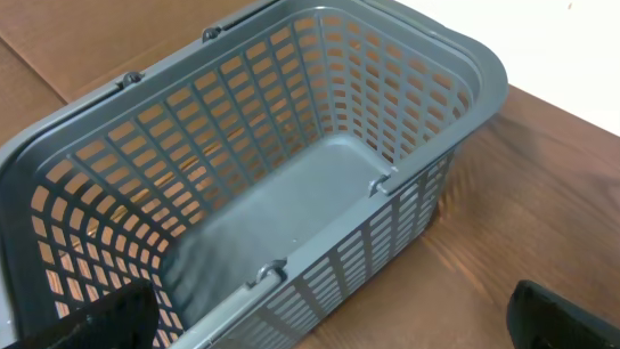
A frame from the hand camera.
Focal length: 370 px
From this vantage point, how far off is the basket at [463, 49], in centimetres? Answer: 32.8 centimetres
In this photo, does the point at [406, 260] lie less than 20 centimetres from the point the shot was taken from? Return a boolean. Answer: false
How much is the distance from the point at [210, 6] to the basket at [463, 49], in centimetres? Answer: 40.5 centimetres
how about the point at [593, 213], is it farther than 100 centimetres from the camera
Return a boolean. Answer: false
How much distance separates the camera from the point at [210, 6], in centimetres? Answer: 57.0 centimetres
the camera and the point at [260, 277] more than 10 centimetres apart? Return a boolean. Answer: true
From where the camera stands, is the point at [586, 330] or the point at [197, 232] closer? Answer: the point at [586, 330]
